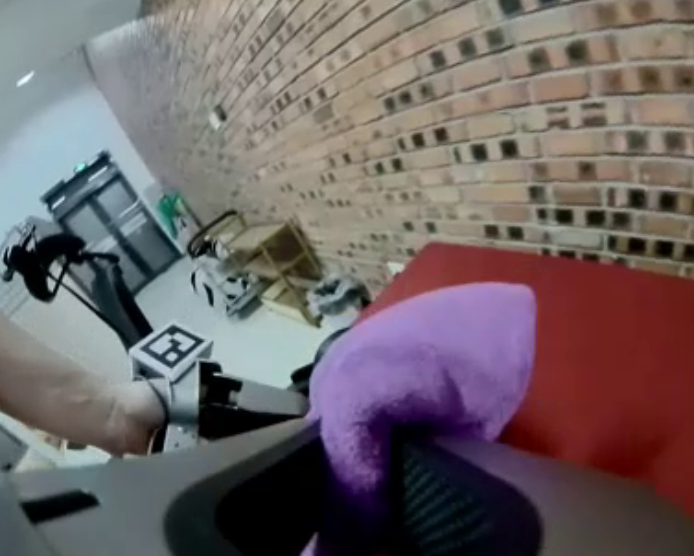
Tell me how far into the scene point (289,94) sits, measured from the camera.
Roughly 0.934 m.
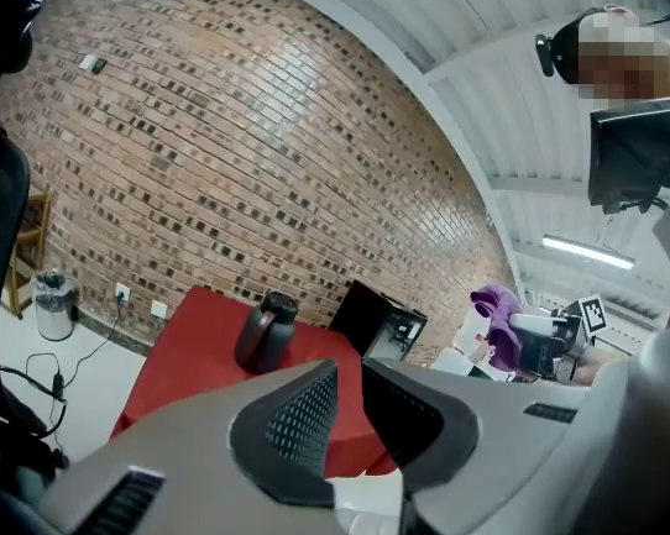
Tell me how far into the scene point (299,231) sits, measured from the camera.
Roughly 1.032 m.
